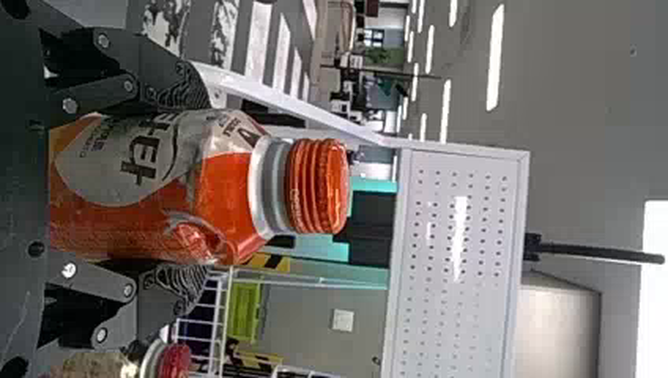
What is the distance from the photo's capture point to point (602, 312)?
203.4 cm

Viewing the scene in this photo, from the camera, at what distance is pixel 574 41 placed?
2.644 meters

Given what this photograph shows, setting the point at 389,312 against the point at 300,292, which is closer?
the point at 389,312

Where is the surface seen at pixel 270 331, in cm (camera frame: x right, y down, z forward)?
(-40.1, 90.4, 213.4)

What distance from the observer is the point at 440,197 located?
19.96 inches

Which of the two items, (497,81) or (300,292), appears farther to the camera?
(497,81)

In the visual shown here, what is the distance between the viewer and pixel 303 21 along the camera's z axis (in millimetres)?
5476

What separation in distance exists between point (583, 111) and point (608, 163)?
0.510 m

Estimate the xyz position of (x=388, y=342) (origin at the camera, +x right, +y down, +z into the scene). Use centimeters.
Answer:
(8.1, 23.3, 51.1)

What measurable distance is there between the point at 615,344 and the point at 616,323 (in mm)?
114

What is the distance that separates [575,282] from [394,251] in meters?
2.407

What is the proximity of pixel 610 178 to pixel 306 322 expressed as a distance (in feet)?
6.907

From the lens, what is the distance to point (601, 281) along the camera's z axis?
207.1cm

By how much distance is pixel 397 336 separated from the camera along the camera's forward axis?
0.509 metres

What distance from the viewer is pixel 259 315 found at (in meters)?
1.882

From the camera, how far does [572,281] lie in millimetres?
2314

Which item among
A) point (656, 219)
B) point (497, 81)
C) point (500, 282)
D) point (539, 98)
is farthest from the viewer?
point (497, 81)
